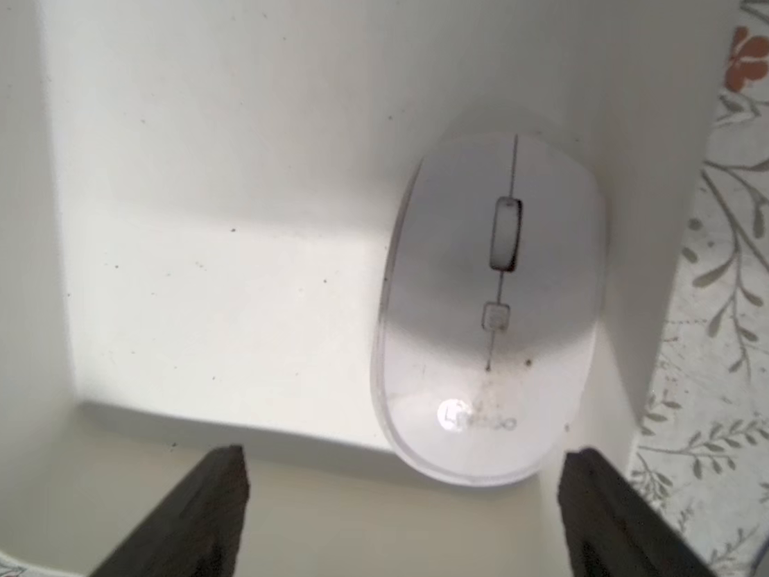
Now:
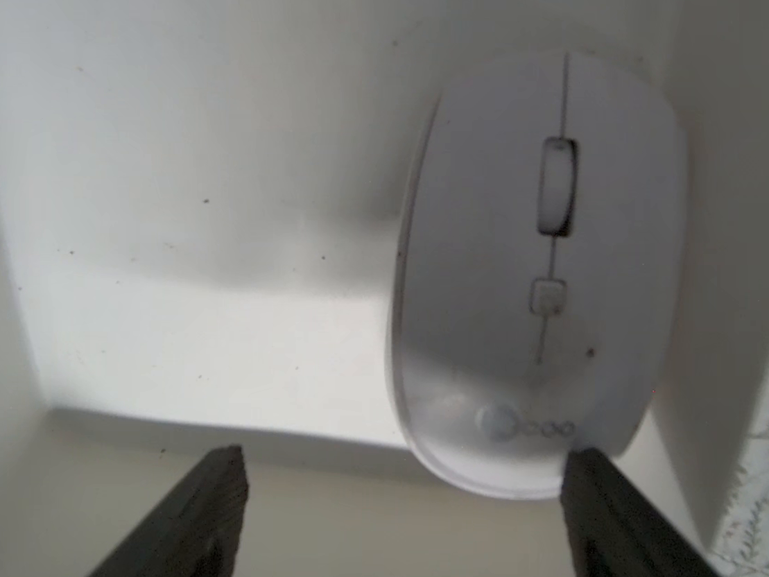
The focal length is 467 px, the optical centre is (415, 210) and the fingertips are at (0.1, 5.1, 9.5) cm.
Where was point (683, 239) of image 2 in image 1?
[605, 280]
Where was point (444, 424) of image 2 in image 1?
[414, 417]
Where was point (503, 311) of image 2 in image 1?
[461, 326]
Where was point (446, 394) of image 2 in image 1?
[417, 391]
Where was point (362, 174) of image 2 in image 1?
[359, 215]
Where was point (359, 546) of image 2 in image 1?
[342, 531]
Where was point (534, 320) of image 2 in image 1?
[485, 334]
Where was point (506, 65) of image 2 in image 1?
[472, 139]
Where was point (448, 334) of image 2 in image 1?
[419, 343]
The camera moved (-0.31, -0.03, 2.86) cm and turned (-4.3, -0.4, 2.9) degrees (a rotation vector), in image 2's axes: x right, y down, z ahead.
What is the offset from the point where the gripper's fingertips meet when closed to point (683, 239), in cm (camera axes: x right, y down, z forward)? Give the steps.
In image 1: (605, 280)
Lens distortion: small
Without the rotation = (605, 280) rotated by (4.3, 0.4, -2.9) degrees = (610, 235)
Disparity in x = 610 - 683 = -73 px
Pixels from centre = 610 - 415 = 195 px
Depth = (focal length * move right - pixels from centre * move ahead) / disparity = (467 * (-0.31) - 195 * 2.86) / (-73) = (-144.77 - 557.7) / (-73) = -702.47 / (-73) = 9.6 cm
Right of the camera = (x - centre x) * depth / focal length = (683 - 415) * 9.6 / 467 = 5.5 cm
Down from the camera = (y - centre y) * depth / focal length = (239 - 210) * 9.6 / 467 = 0.6 cm
Offset = (right, down, depth) - fingertips = (5.5, 0.6, 9.6) - (0.1, 5.1, 9.5) = (5.4, -4.5, 0.1) cm
Would the fingertips close on that exact spot? no
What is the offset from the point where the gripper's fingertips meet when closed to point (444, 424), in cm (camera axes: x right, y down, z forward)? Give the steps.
In image 1: (414, 417)
Lens distortion: small
Without the rotation = (414, 417) rotated by (4.3, 0.4, -2.9) degrees = (427, 376)
Disparity in y = 376 - 424 = -48 px
Pixels from centre = 376 - 210 = 166 px
Depth = (focal length * move down - pixels from centre * move ahead) / disparity = (467 * (-0.03) - 166 * 2.86) / (-48) = (-14.01 - 474.76) / (-48) = -488.77 / (-48) = 10.2 cm
Right of the camera ~ 0.7 cm
Down from the camera ~ 4.4 cm
Offset = (right, down, depth) - fingertips = (0.7, 4.4, 10.2) - (0.1, 5.1, 9.5) = (0.6, -0.7, 0.7) cm
Would the fingertips close on that exact spot? maybe
